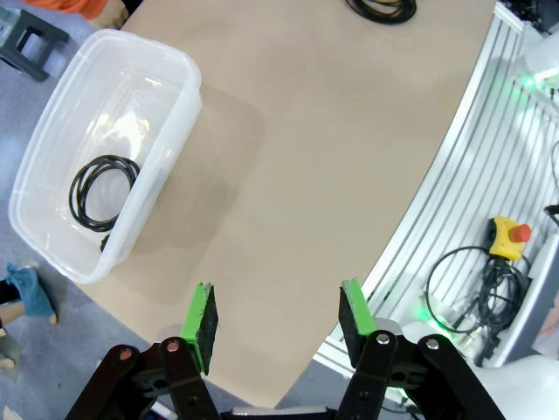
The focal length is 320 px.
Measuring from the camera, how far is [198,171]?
46.9 centimetres

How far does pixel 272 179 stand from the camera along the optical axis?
466mm

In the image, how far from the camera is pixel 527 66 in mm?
576

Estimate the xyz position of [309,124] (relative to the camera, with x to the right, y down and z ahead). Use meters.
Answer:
(0.047, -0.138, 0.464)

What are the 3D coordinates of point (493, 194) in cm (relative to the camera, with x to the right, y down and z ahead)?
(48.5, -4.8, 59.9)

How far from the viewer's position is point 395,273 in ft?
1.991

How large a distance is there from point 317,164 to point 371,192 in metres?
0.092

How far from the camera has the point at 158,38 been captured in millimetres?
472

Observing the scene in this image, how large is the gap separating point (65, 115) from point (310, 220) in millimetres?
416

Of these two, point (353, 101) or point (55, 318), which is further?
point (55, 318)

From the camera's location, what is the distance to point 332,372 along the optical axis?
1.305 meters

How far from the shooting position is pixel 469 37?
45.5 cm

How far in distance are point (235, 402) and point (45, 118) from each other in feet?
4.625

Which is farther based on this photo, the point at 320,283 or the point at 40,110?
the point at 40,110

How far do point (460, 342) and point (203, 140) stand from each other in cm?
62.7

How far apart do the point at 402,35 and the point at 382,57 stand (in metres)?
0.067

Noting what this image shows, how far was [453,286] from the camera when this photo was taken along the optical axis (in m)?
0.603

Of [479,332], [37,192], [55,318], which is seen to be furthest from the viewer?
[55,318]

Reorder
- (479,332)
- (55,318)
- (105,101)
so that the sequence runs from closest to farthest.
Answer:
(105,101)
(479,332)
(55,318)

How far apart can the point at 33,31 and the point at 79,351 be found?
1.847 m

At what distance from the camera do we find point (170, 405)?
4.282 ft

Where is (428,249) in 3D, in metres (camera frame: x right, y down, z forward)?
(0.309, 0.070, 0.605)
